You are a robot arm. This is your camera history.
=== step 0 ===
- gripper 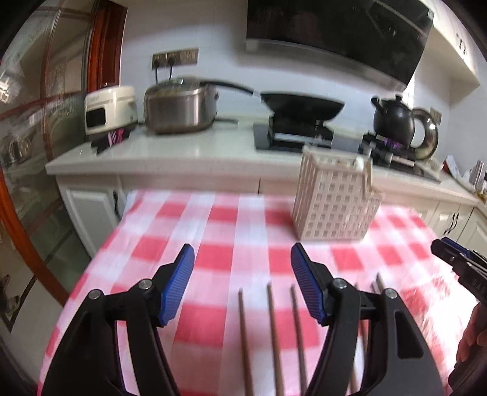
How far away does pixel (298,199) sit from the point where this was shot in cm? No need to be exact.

33 cm

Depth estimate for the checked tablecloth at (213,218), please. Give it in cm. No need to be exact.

36 cm

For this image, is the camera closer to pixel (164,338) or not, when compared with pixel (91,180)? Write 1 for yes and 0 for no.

1

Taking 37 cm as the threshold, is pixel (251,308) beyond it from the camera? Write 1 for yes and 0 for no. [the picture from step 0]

0

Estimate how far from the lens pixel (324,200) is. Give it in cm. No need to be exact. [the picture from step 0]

27 cm

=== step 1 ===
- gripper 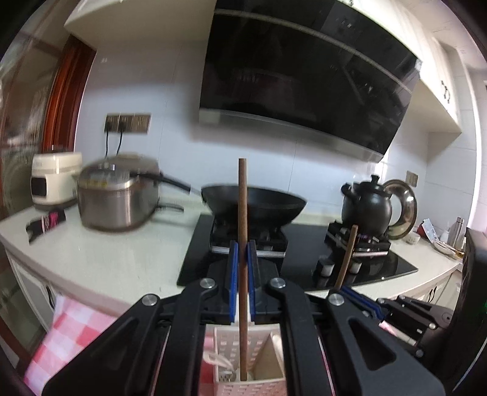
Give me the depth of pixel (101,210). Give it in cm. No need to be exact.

42 cm

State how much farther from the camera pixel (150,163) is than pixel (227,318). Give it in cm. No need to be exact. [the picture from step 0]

20 cm

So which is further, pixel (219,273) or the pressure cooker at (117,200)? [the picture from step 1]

the pressure cooker at (117,200)

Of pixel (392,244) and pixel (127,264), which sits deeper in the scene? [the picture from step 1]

pixel (392,244)

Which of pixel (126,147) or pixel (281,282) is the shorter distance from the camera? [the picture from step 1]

pixel (281,282)

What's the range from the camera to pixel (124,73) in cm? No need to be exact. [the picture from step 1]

63 cm

